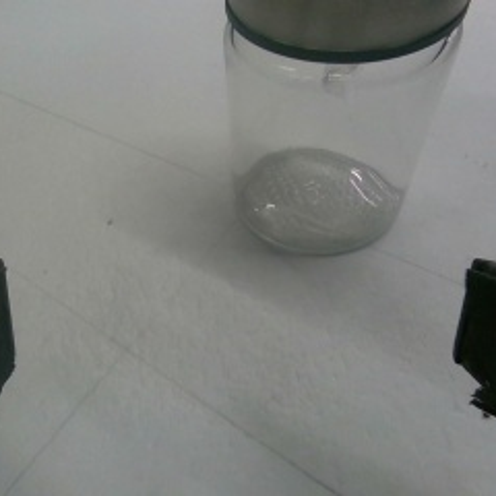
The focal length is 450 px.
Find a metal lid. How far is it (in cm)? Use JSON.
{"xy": [354, 32], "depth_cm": 11.9}
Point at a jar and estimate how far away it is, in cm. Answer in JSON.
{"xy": [339, 65], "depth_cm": 12.9}
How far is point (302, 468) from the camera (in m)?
0.141
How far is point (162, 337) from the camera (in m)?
0.174
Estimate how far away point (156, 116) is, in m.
0.262
